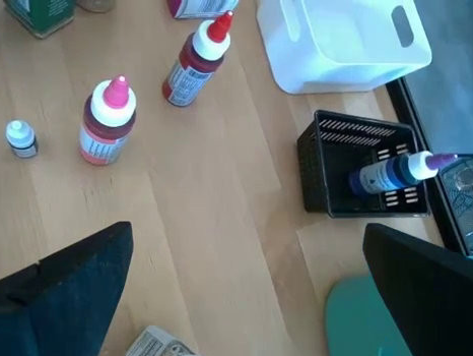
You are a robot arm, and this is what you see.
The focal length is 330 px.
Sideways move to line up with the tiny white-capped bottle at column 20, row 137, please.
Left: 155 millimeters

how far do the fingers have to go forward to get to the tiny white-capped bottle at column 20, row 137
136 millimeters

